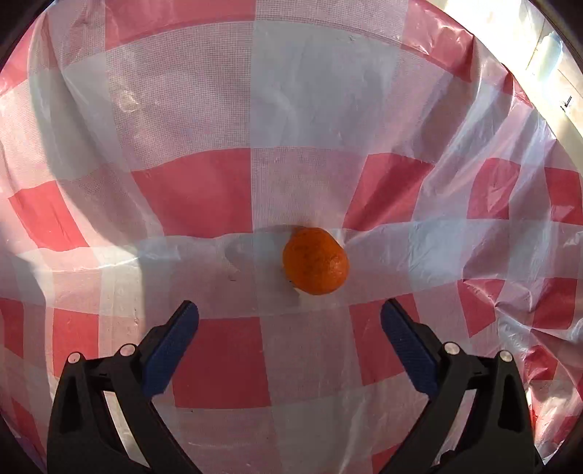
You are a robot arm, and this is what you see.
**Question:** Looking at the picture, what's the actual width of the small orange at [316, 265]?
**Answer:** Approx. 3.3cm

